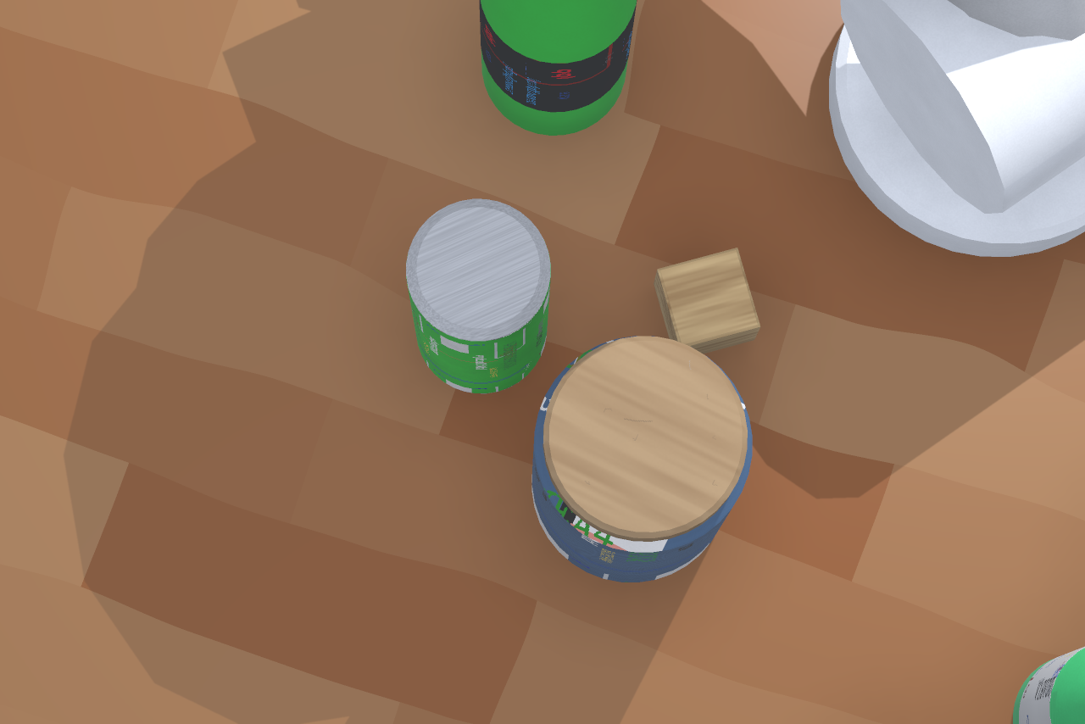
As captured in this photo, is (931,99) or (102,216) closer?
(931,99)

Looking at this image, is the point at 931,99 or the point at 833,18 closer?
the point at 931,99

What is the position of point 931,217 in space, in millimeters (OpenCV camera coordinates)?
(155, -58, 1225)

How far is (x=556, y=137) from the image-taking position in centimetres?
126.3

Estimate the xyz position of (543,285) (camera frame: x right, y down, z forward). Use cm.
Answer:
(0.0, -2.8, 111.9)

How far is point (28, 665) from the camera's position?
48.26 inches

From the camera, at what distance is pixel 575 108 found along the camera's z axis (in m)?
1.22

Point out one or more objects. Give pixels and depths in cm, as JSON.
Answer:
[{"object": "jar", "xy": [638, 458], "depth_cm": 109.6}]

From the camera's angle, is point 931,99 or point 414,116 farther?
point 414,116

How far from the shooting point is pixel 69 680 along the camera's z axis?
4.019 feet

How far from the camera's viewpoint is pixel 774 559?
48.66 inches

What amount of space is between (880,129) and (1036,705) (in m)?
0.24

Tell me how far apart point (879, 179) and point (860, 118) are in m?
0.03

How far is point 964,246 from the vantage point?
1240mm

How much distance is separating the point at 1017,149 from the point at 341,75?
0.996 ft

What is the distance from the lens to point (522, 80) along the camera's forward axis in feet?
3.89

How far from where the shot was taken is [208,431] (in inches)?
48.89

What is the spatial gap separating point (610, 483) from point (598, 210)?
0.640 ft
